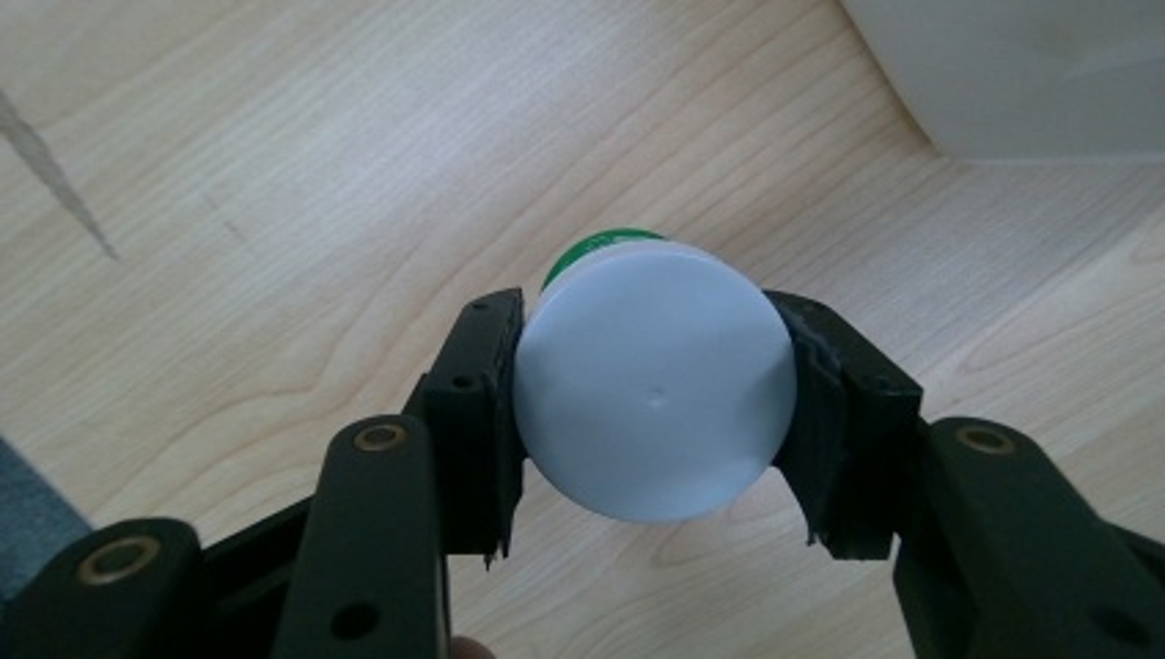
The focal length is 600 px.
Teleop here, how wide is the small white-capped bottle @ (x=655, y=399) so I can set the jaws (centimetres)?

About 3.8 centimetres.

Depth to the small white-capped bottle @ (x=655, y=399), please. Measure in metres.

About 0.078 metres.

